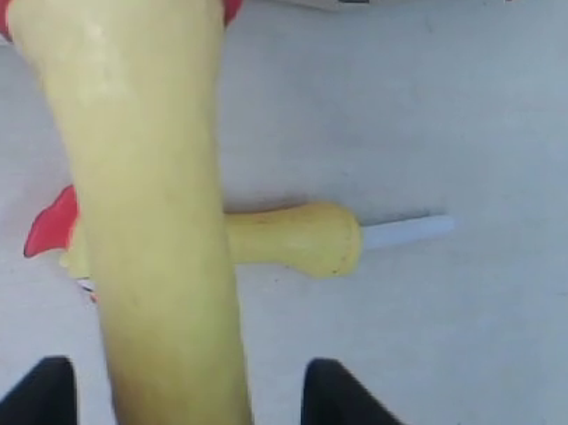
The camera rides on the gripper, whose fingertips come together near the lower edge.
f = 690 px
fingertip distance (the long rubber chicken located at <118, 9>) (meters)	0.069
